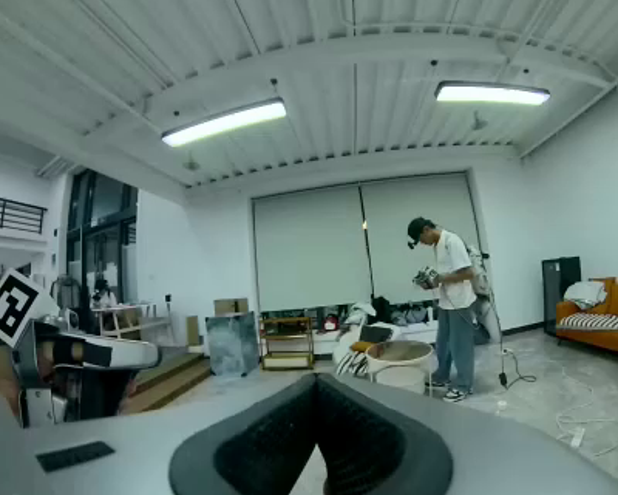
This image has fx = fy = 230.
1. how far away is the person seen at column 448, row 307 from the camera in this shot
1.66 m.
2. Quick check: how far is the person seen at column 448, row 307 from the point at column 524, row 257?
2.25 m.
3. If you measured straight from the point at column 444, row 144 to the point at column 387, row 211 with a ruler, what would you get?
1.33 m.
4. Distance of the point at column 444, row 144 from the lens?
3.00 m.
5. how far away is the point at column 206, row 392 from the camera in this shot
2.25 m.
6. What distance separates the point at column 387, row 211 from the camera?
3.36 m.
